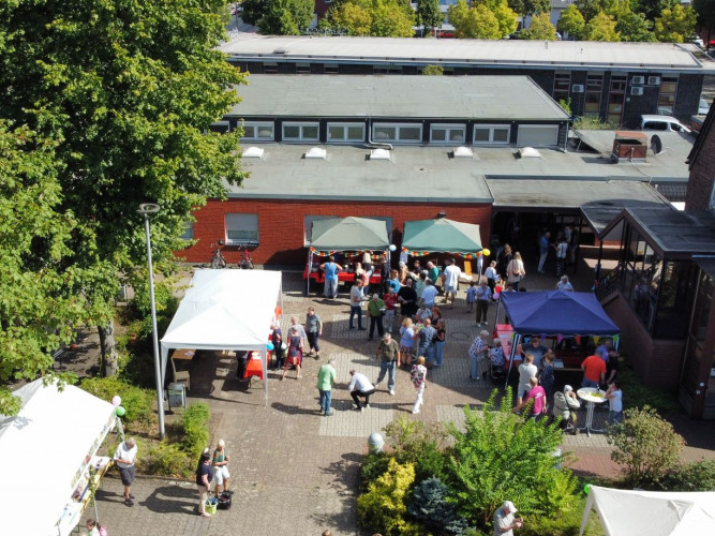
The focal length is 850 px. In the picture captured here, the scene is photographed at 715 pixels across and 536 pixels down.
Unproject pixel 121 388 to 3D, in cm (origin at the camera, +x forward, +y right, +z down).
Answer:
(1846, -523, 268)

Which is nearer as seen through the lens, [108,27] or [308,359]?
[108,27]

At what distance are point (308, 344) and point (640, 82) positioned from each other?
32.1m

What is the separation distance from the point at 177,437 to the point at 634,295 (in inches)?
475

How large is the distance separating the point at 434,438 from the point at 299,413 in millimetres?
3680

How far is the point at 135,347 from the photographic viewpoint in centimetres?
2131

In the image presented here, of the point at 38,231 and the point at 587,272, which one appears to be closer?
the point at 38,231

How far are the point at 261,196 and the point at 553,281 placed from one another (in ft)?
31.8

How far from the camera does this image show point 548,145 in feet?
111

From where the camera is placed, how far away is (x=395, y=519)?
14.9 metres

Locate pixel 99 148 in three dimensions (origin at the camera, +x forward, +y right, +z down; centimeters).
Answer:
(1713, -530, -246)

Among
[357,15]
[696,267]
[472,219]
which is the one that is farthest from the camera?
[357,15]

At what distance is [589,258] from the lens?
29370 mm

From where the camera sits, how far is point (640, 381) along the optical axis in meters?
20.7

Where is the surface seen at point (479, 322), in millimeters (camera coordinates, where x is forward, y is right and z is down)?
(23972, 3376, 1512)

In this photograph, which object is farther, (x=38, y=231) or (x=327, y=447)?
(x=327, y=447)

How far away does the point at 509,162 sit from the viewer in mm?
31804

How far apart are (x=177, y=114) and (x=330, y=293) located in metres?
9.26

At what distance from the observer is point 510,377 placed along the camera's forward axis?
67.9 ft

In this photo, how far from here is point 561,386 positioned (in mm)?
20655

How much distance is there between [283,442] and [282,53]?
33.3 meters

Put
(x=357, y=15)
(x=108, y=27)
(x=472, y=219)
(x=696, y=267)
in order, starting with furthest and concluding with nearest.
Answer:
1. (x=357, y=15)
2. (x=472, y=219)
3. (x=696, y=267)
4. (x=108, y=27)

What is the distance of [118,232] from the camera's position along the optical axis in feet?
58.6
